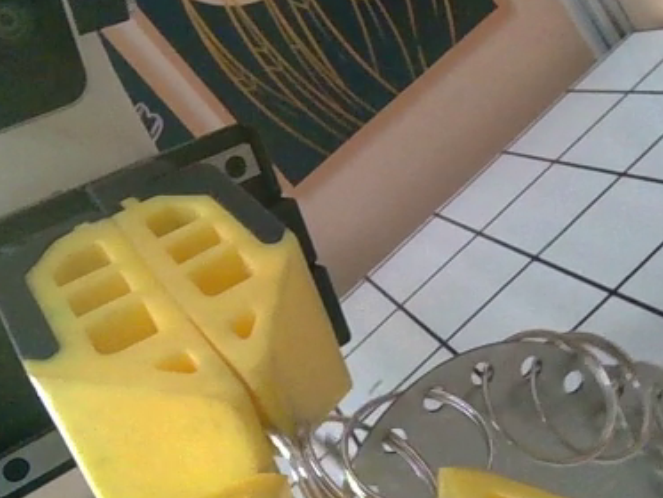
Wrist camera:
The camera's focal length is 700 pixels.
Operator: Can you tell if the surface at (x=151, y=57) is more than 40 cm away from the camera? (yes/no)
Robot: Yes
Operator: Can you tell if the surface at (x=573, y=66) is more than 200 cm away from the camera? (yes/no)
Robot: No
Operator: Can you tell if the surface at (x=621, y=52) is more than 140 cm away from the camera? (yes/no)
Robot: No
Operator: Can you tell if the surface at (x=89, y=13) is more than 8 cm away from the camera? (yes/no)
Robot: Yes
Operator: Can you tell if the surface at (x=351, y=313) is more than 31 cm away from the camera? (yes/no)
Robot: Yes
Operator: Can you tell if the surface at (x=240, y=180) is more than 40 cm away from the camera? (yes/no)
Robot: No
